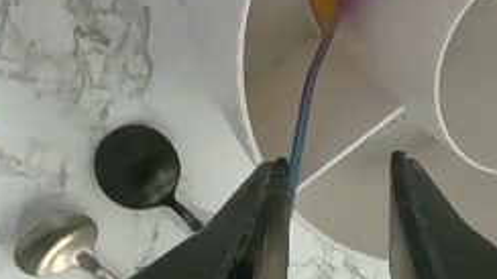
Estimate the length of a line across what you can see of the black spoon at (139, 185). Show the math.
Physical size ≈ 2.7 cm
Opposite edges: (109, 196), (180, 171)
Apparent size = √((180 − 109)² + (196 − 171)²) = 75 px
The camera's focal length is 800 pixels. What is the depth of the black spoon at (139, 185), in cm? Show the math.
Distance = focal length × physical size ÷ apparent size = 800 × 2.7 ÷ 75 = 28.8 cm
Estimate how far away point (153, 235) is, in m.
0.315
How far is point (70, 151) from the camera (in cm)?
29.0
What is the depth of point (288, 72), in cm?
27.0
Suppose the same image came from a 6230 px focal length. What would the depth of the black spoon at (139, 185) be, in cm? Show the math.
Distance = focal length × physical size ÷ apparent size = 6230 × 2.7 ÷ 75 = 224.3 cm
